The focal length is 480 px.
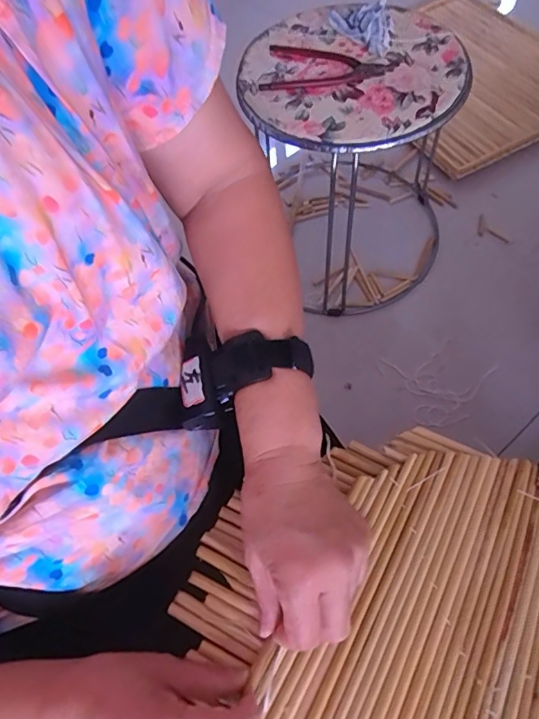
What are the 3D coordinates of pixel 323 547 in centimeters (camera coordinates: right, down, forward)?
(3.2, 11.1, 28.5)

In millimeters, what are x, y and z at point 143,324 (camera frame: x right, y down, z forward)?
(-80, -22, 306)

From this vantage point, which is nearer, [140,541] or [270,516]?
[270,516]

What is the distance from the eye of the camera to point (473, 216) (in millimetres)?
907

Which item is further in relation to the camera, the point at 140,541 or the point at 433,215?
the point at 433,215

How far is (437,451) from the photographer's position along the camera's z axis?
42.4 cm

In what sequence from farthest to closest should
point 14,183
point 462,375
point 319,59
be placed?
point 462,375 → point 319,59 → point 14,183

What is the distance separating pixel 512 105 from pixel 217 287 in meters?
0.99

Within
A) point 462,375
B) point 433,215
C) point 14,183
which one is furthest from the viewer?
point 433,215

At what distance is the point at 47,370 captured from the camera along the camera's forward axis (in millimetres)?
266

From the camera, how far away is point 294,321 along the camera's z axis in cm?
34.9

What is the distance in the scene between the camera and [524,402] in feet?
2.34

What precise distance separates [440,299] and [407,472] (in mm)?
503

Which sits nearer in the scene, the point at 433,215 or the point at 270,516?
the point at 270,516

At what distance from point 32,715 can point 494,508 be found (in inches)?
13.60

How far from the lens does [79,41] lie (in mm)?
216

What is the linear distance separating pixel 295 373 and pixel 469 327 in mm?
570

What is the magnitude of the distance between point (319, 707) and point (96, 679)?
141mm

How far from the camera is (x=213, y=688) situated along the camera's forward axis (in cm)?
30.5

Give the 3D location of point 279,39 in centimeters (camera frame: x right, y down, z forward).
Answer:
(1.3, -42.9, 64.7)

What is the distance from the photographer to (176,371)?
0.37m

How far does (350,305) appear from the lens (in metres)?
0.82

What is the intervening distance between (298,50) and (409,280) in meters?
0.40
